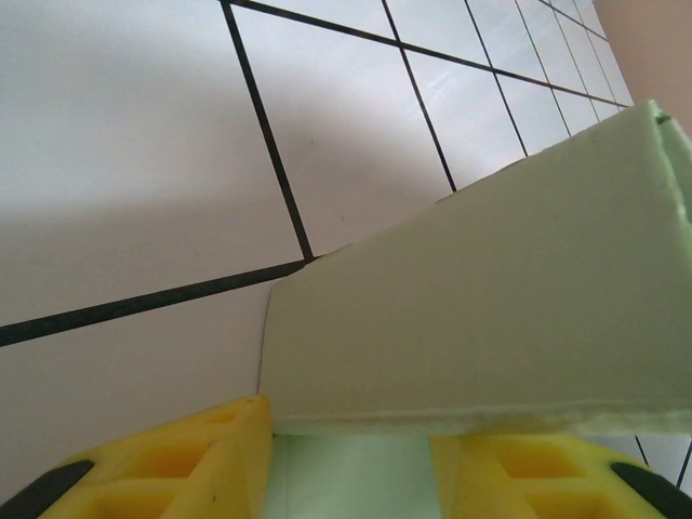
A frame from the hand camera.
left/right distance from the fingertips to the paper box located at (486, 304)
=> Right: 2.1 centimeters
